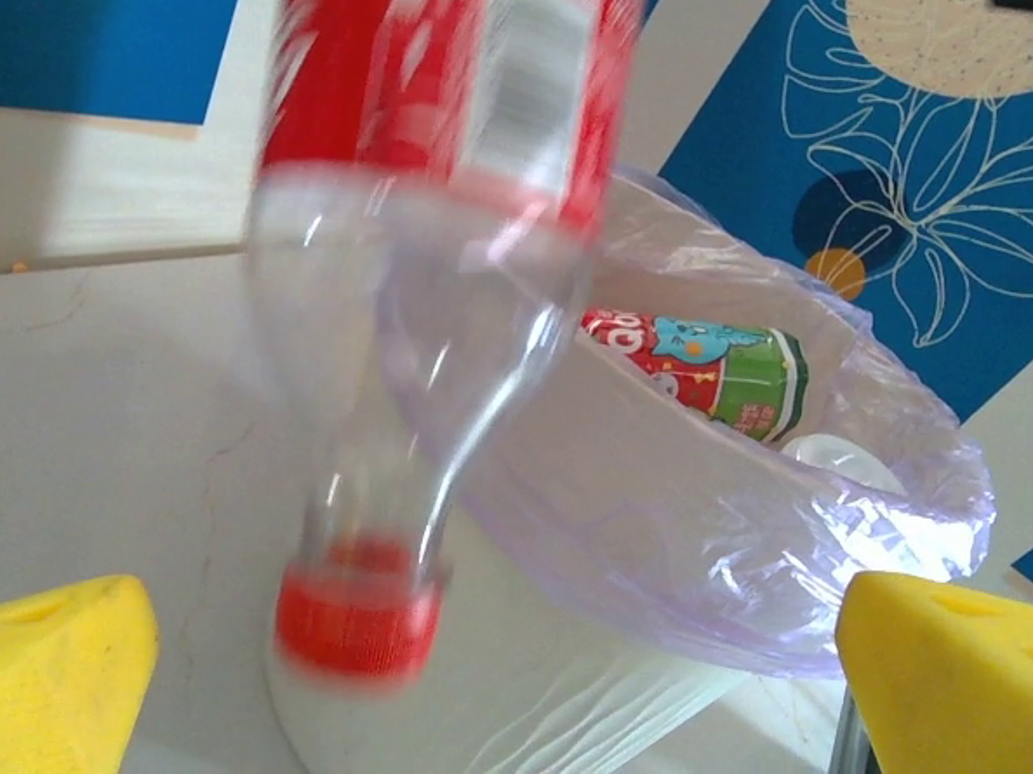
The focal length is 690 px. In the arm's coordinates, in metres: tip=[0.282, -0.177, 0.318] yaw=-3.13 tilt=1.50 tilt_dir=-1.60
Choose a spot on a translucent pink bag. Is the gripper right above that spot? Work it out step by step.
Translucent pink bag: at (665, 526)
Spot straight below the gripper: below the image
Gap right in the image ~ 0.078 m
Gap up in the image ~ 0.089 m
Image right, in the arm's axes = (cos(yaw), sin(yaw)) = (cos(-3.13), sin(-3.13)) = (-1.000, -0.012)
Image up, in the arm's axes = (-sin(yaw), cos(yaw)) = (0.012, -1.000)
Move = gap right * image right + gap up * image up = 0.078 * (-1.000, -0.012) + 0.089 * (0.012, -1.000) = (-0.077, -0.090) m
Target = tip + move = (0.282, -0.177) + (-0.077, -0.090) = (0.205, -0.267) m
Distance to move = sqrt((-0.077)**2 + (-0.090)**2) = 0.118 m
Lined up (within 0.02 m)? 0.118 >= 0.02, so no
